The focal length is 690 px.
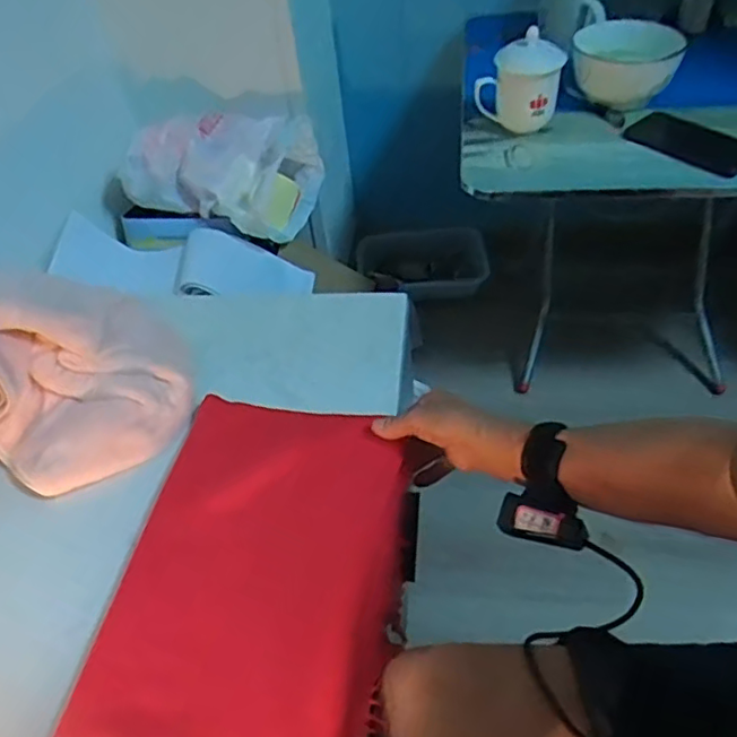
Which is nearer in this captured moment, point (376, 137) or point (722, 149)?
point (722, 149)

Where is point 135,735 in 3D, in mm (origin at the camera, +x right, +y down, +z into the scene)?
(-173, 273, 504)

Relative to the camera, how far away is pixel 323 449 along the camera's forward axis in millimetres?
684

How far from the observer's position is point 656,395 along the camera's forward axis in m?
1.296

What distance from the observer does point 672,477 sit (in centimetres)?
46.9

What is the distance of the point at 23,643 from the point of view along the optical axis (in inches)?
23.24

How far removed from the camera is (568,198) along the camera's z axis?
0.882 meters

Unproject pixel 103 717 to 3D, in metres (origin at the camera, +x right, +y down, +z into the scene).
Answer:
(-0.200, 0.263, 0.511)

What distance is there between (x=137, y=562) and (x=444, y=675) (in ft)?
0.922

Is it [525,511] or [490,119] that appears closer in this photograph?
[525,511]

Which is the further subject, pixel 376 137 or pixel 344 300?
pixel 376 137

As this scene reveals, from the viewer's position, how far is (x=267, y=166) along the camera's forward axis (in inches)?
40.44

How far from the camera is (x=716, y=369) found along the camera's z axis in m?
1.350

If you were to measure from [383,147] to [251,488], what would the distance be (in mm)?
1099

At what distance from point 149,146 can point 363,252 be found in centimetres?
61.4

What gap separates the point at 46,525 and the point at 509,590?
2.239 ft

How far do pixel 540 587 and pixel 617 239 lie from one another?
67.7 centimetres

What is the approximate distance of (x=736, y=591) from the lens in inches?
36.67

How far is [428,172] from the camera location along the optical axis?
1552 millimetres

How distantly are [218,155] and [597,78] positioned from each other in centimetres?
55.2

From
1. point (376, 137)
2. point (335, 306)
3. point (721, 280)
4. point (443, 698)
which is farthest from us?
point (376, 137)

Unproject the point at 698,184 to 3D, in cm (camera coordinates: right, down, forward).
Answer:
(40.5, -22.5, 84.6)

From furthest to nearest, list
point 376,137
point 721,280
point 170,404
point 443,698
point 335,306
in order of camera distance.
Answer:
1. point 376,137
2. point 721,280
3. point 335,306
4. point 170,404
5. point 443,698
